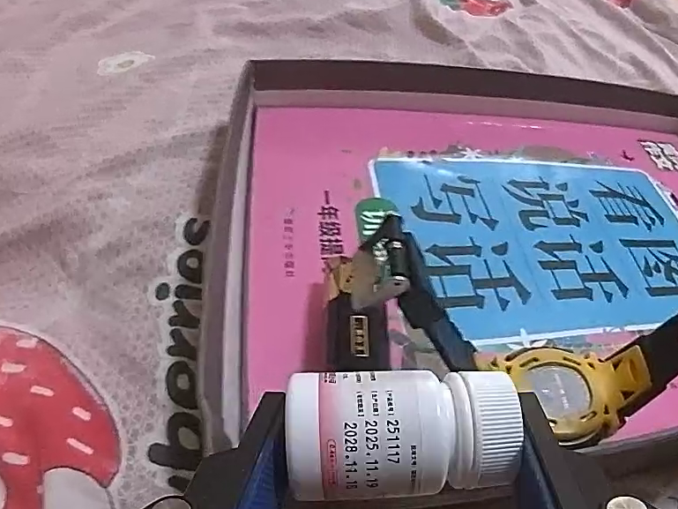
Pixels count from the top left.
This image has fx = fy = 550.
Query: Would turning the camera to the right make the white cap near (x=484, y=399) drift toward the edge of the frame?
Result: No
Query: Suppose the right arm holds the white pill bottle near (x=361, y=434) and the left arm holds the white cap near (x=484, y=399), each across its width. Which arm has its fingers closer together, left arm or right arm?
Result: Left arm
Query: If the robot kept only the right half of the image, would the white cap near (x=484, y=399) still be visible?
Result: Yes
